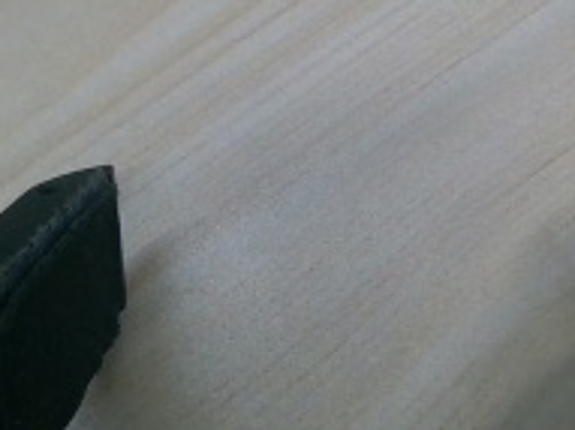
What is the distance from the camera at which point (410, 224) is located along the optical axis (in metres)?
0.11

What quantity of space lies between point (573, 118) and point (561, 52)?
0.050 feet

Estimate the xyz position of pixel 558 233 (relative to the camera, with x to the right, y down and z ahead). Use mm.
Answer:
(47, 3, 110)

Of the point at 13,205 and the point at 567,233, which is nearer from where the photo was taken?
the point at 13,205

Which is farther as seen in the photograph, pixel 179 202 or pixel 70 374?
pixel 179 202

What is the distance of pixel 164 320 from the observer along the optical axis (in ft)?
0.35

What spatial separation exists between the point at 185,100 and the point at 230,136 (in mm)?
12

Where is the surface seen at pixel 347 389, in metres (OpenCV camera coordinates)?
(0.009, 0.027, 0.103)

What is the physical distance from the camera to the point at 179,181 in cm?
11.7

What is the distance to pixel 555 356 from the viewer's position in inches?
4.04

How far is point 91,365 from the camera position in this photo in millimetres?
86

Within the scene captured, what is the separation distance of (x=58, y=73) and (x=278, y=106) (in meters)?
0.04

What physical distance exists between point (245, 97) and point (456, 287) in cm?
5.2

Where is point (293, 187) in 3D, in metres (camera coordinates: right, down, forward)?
(0.001, -0.005, 0.116)

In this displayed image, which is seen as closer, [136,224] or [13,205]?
[13,205]

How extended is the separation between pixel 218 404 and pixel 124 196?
0.04 meters

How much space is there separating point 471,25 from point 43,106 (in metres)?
0.09

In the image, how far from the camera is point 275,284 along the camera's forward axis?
0.359 ft

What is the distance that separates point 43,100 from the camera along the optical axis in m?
0.12

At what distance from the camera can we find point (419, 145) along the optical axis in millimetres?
118

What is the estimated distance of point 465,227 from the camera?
111 mm
